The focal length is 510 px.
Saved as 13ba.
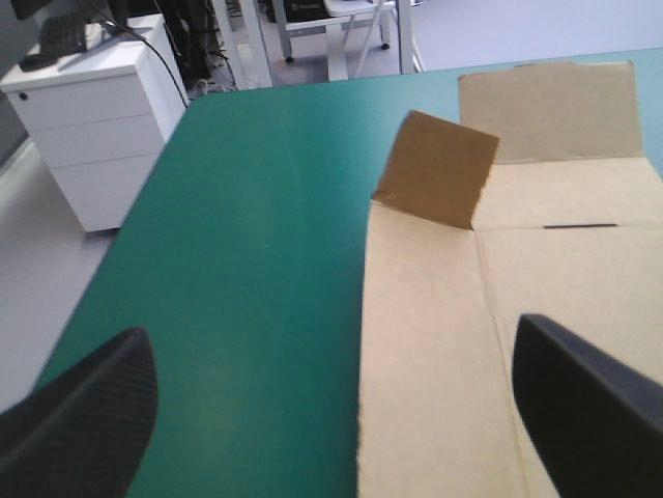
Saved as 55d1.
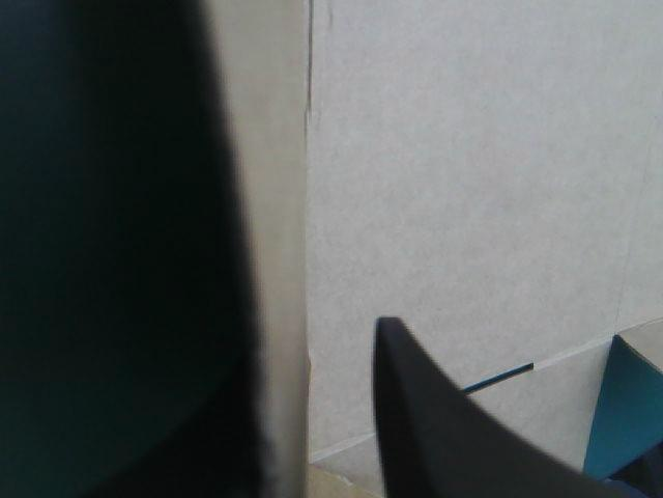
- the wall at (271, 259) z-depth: 13.9 centimeters.
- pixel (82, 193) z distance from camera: 10.8 centimeters.
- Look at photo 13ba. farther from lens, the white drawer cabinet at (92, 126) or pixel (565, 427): The white drawer cabinet at (92, 126).
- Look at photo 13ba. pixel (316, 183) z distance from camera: 56.3 centimeters.
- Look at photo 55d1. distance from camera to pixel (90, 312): 11.5 centimeters.
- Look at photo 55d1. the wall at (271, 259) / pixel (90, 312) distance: 4.6 centimeters.
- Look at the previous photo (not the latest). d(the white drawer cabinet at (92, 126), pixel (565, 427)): 172.6 centimeters.
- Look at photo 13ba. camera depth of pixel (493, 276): 42.7 centimeters.
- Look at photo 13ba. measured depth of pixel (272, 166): 60.0 centimeters.
